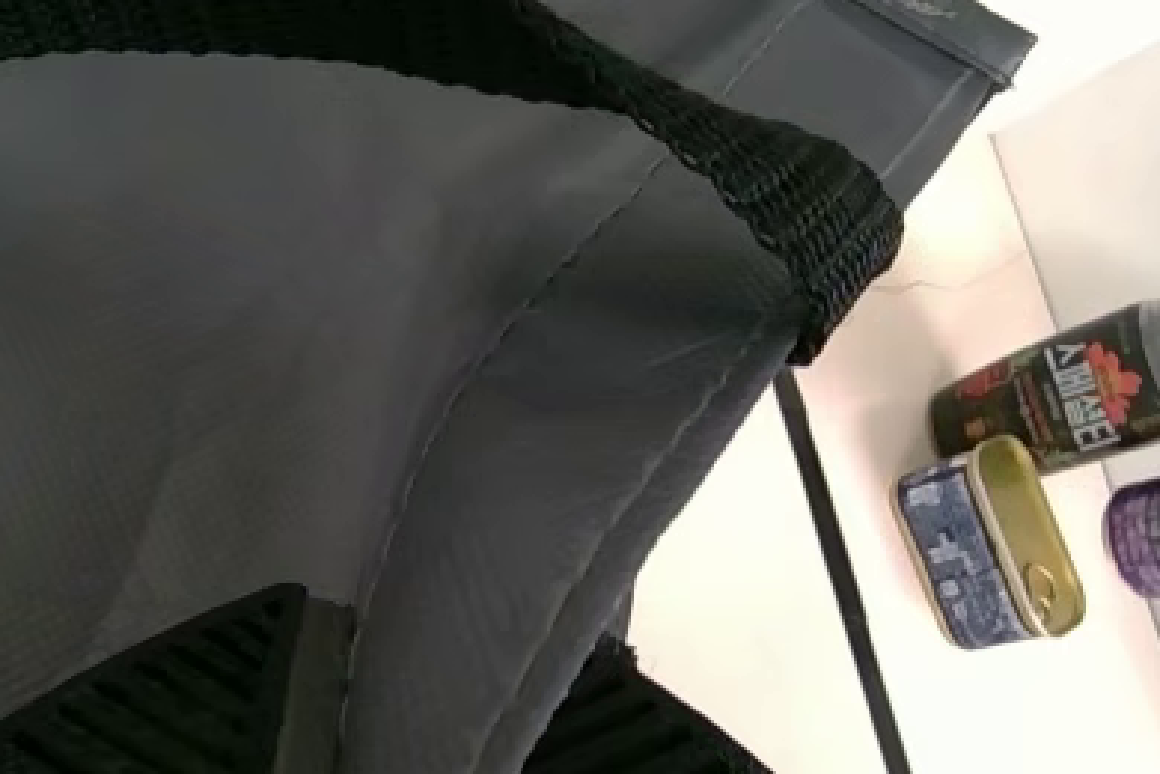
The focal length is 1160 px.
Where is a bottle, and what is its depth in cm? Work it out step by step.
Location: (1143, 373)
Edges: (1098, 319), (1136, 444)
Span in pixels = sqrt((1136 - 1098)**2 + (444 - 319)**2) = 131 px
Actual span ~ 6.2 cm
Distance = focal length * actual span / span in pixels = 1160 * 6.2 / 131 = 54.9 cm
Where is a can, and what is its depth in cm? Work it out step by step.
Location: (997, 573)
Edges: (953, 459), (1024, 639)
Span in pixels = sqrt((1024 - 953)**2 + (639 - 459)**2) = 193 px
Actual span ~ 9.0 cm
Distance = focal length * actual span / span in pixels = 1160 * 9.0 / 193 = 54.1 cm
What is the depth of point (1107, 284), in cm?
70.7
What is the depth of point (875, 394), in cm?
59.0
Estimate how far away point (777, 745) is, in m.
0.48
